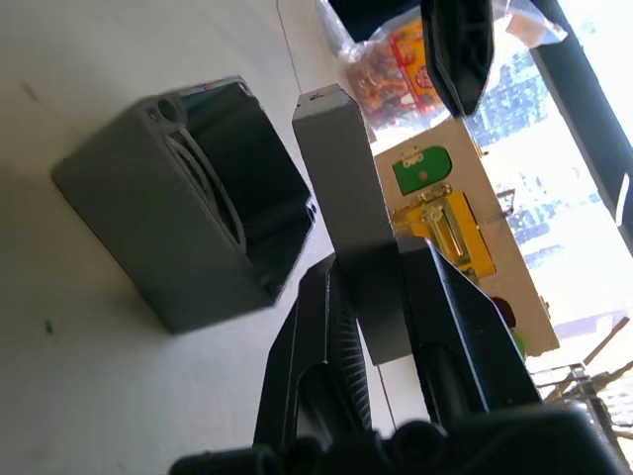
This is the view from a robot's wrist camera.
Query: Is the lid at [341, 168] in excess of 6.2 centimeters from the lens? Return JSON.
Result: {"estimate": true}
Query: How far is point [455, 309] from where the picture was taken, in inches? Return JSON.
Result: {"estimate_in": 2.6}
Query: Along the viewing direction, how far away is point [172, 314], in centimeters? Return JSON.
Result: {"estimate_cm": 12.7}
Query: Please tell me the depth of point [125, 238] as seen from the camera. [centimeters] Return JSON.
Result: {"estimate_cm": 11.6}
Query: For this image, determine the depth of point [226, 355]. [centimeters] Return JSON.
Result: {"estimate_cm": 14.9}
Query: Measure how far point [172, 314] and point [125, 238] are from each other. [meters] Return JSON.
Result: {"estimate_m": 0.029}
